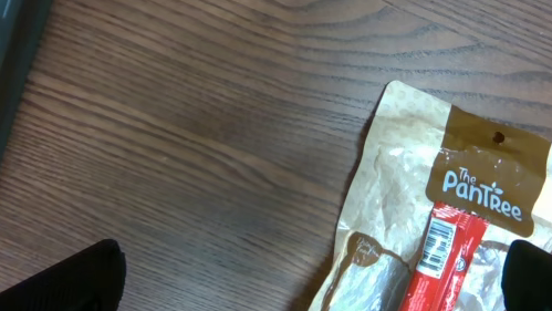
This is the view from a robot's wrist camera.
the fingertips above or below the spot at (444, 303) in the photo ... above
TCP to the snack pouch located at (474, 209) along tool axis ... 0.101 m
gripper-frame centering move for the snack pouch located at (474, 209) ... right 0.099 m, then down 0.062 m
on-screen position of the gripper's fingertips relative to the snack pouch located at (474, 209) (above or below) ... below
